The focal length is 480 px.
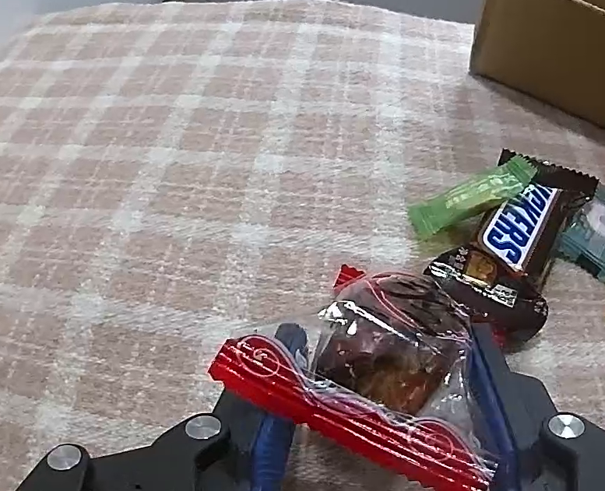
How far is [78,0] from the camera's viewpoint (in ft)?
1.279

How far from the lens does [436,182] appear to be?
0.614 ft

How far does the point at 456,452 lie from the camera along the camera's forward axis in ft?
0.246

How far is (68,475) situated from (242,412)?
0.036 m

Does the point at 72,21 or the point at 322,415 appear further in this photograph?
the point at 72,21

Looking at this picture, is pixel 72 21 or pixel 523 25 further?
pixel 72 21

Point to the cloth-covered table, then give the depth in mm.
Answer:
(82, 202), 181 mm

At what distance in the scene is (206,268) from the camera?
0.529 feet

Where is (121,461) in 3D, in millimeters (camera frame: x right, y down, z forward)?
(-34, 38, 75)

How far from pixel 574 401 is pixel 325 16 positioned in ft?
0.820

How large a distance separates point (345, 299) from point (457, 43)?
8.59 inches

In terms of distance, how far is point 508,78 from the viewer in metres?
0.226

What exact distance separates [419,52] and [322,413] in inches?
8.92

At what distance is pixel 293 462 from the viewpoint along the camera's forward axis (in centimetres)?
11.9

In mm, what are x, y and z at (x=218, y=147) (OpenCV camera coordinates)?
(-37, -41, 201)

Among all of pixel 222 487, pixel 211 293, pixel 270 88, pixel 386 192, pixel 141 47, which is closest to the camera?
pixel 222 487

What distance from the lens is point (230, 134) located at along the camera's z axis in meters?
0.206

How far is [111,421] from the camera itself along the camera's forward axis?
0.126m
